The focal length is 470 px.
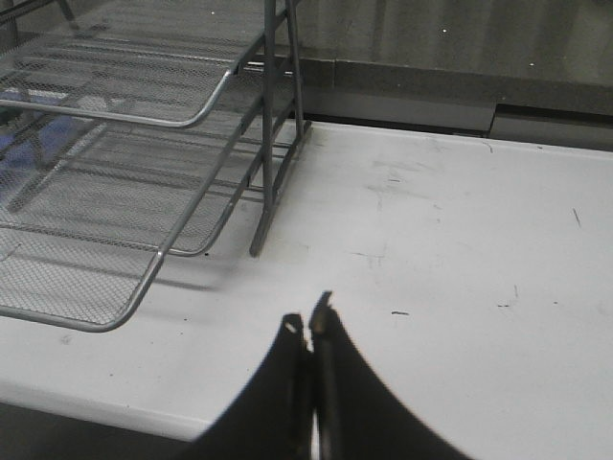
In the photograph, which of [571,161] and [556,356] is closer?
[556,356]

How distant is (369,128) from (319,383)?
626 mm

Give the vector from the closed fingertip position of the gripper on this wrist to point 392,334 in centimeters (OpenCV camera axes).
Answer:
(7.4, 6.8, 29.3)

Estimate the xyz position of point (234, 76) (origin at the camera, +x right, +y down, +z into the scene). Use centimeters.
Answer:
(-5.6, -11.4, 38.0)

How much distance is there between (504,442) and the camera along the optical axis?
1.112 ft

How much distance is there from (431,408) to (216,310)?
197mm

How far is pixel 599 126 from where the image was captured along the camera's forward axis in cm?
62.8

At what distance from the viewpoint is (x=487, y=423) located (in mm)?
350

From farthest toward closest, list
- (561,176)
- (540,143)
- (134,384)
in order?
1. (540,143)
2. (561,176)
3. (134,384)

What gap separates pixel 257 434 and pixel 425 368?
347mm

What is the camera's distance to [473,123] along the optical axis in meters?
0.657

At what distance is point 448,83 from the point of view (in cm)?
62.2

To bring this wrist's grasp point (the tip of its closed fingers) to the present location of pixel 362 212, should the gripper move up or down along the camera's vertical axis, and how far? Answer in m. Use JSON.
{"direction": "up", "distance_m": 0.040}

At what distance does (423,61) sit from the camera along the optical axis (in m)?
0.631

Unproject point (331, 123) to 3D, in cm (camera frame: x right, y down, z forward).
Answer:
(4.2, -14.2, 69.8)

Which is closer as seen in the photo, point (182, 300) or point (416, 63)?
point (182, 300)

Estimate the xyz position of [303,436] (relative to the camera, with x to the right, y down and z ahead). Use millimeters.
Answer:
(0, 34, 75)

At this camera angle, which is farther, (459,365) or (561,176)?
(561,176)

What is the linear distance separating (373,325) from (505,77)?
1.255 feet

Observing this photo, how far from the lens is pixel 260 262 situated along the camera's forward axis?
0.476 m

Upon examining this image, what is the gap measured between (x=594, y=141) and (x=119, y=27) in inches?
24.37

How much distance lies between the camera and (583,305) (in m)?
0.438

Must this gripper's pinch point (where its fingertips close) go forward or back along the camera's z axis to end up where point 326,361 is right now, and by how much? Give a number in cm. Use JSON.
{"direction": "back", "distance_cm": 2.8}

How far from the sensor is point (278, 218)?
530mm

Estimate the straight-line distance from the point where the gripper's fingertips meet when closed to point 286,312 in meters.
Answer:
0.315

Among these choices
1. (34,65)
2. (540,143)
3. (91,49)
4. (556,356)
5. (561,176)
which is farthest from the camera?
(540,143)
